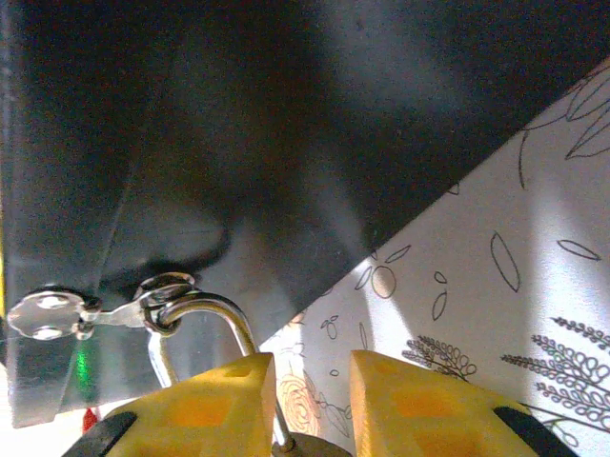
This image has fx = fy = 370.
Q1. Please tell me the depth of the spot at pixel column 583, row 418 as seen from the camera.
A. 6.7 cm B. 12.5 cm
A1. A.

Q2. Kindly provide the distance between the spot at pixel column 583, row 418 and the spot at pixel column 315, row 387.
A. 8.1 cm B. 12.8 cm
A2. A.

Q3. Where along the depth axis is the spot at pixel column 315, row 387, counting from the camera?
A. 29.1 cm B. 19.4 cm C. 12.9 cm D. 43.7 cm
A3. C.

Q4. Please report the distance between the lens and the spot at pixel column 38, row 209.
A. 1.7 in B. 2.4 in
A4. B.

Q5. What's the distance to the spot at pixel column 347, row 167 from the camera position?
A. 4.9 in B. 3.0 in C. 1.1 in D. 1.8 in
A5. B.

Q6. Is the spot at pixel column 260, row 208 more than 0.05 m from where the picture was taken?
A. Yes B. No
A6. A.

